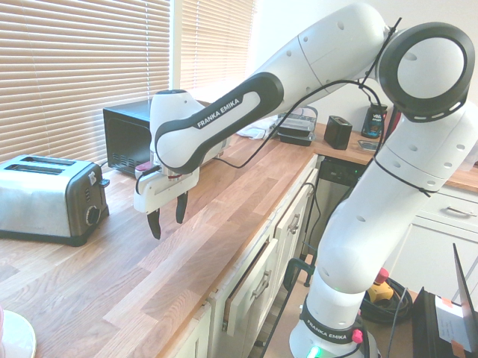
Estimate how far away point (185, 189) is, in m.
0.745
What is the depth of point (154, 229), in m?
0.708
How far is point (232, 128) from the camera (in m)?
0.481
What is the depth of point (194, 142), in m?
0.501
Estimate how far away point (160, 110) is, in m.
0.596
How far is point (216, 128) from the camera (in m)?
0.487
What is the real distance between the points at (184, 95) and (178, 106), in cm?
2.4
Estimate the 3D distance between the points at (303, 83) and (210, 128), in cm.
16.5
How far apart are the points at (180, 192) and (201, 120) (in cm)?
28.4
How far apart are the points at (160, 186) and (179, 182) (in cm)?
6.7
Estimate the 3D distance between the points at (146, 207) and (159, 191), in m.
0.049
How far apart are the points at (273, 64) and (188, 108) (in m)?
0.212
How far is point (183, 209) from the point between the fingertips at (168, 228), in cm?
6.1
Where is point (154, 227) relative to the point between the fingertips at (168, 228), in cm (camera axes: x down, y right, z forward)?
-1.1, -2.0, -5.7
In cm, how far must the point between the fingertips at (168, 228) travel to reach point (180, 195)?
9.1
